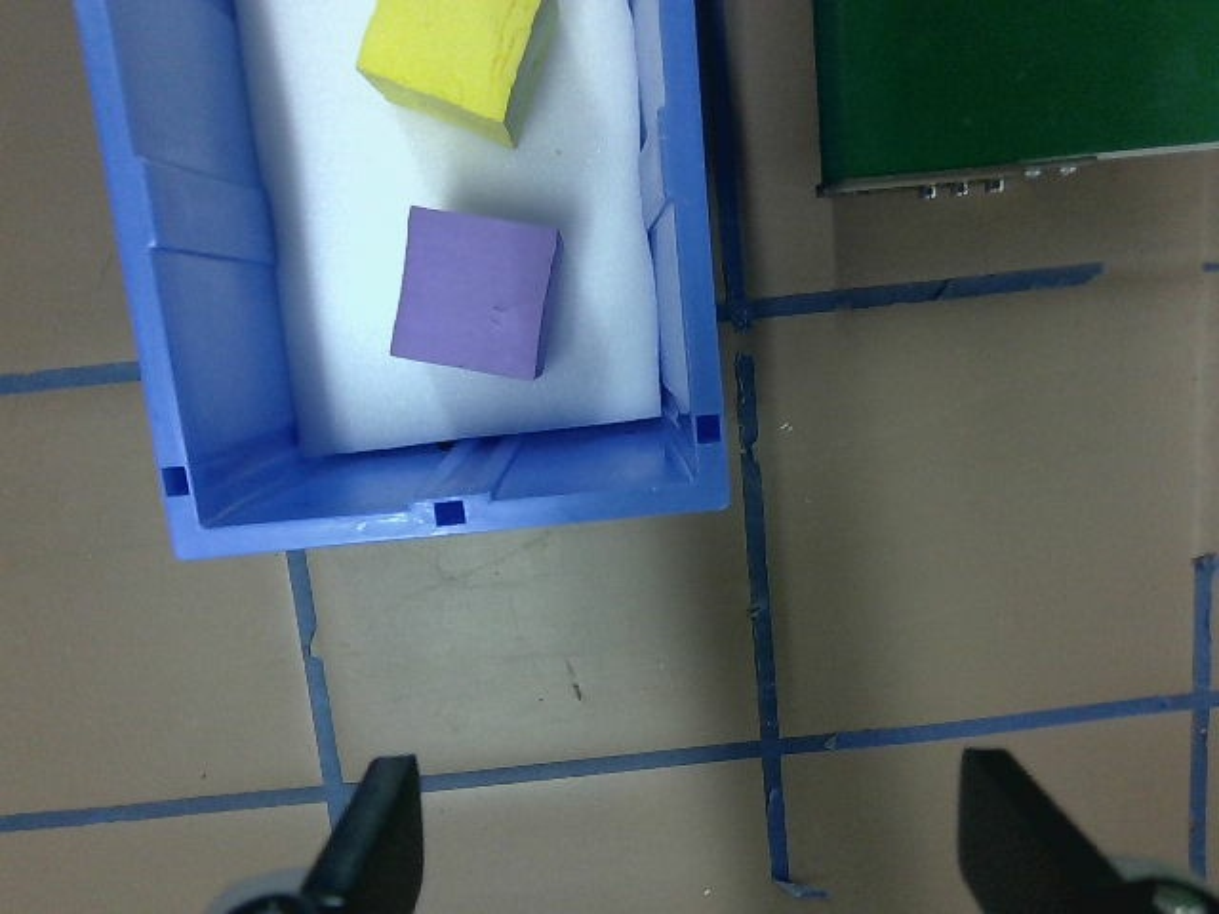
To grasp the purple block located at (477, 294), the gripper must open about 5.7 centimetres.
